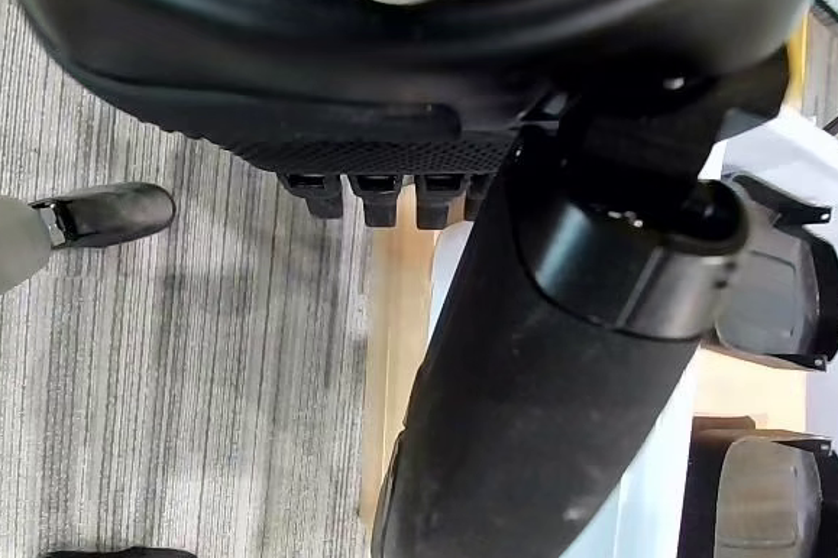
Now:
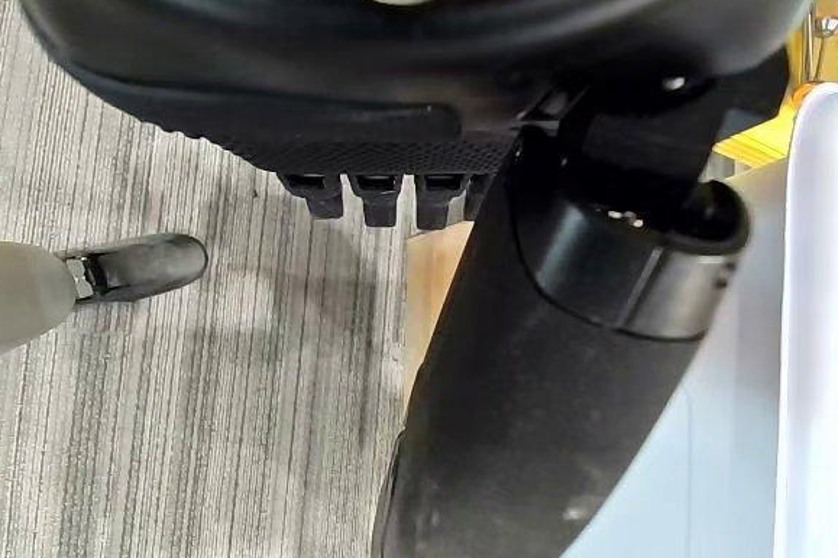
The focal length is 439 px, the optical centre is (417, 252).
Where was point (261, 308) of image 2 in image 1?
[229, 258]
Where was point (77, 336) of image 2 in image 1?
[50, 279]
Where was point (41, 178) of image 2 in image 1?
[6, 123]
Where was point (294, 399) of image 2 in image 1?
[263, 344]
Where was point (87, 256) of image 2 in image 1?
[56, 203]
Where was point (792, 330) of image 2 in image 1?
hidden
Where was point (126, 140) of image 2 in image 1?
hidden
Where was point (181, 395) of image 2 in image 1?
[154, 337]
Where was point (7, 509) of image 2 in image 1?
out of view
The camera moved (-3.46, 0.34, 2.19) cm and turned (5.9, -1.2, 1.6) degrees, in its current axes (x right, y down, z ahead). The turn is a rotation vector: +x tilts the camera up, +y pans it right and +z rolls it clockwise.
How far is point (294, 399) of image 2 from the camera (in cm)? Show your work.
Match in image 1: (263, 344)
Lens distortion: small
Corrected for the turn = (263, 344) rotated by (-5.9, 1.2, -1.6) degrees = (272, 396)
Disparity in x = 272 - 294 = -22 px
Pixels from centre = 272 - 417 = -145 px
Depth = (focal length * move right - pixels from centre * move ahead) / disparity = (439 * (-3.46) - (-145) * 2.19) / (-22) = (-1518.94 - (-317.55)) / (-22) = -1201.39 / (-22) = 54.6 cm
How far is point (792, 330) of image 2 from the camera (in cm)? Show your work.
Match in image 1: hidden, so can't triangulate
Estimated depth ≈ 19.6 cm
